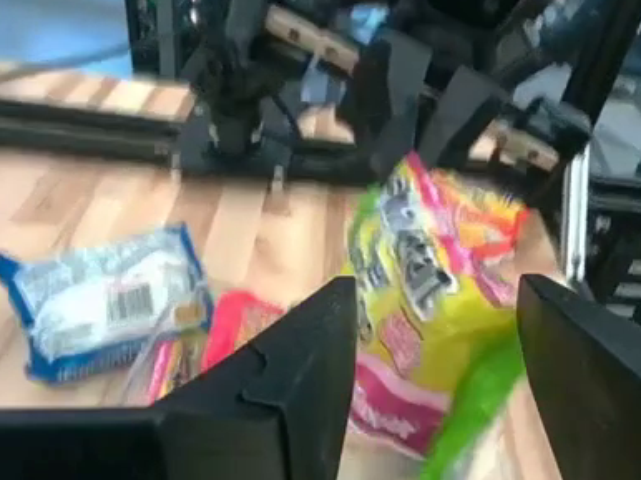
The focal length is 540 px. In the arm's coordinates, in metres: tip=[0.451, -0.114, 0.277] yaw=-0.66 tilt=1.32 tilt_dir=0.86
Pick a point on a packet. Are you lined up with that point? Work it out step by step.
Packet: at (419, 276)
Going straight down, the gripper lands at: (420, 387)
Error right in the picture ≈ -0.002 m
Error up in the picture ≈ 0.022 m
Picture right, in the arm's axes = (cos(yaw), sin(yaw)) = (cos(-0.66), sin(-0.66)) = (0.790, -0.613)
Picture up, in the arm's axes = (-sin(yaw), cos(yaw)) = (0.613, 0.790)
Move = error right * picture right + error up * picture up = -0.002 * (0.790, -0.613) + 0.022 * (0.613, 0.790) = (0.012, 0.019) m
New position = tip + move = (0.451, -0.114) + (0.012, 0.019) = (0.463, -0.095) m
Distance to move = sqrt(0.012^2 + 0.019^2) = 0.022 m
Lined up (within 0.02 m)? 0.022 >= 0.02, so no
